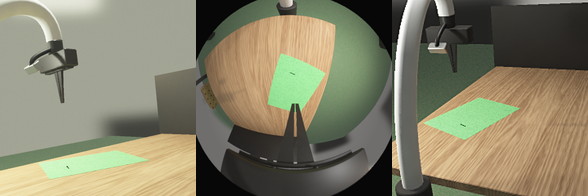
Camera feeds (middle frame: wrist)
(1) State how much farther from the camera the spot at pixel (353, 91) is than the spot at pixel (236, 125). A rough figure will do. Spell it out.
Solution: thirty-four centimetres
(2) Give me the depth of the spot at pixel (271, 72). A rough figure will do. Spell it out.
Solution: twenty-eight centimetres
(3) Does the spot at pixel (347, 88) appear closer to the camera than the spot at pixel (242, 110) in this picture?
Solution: no
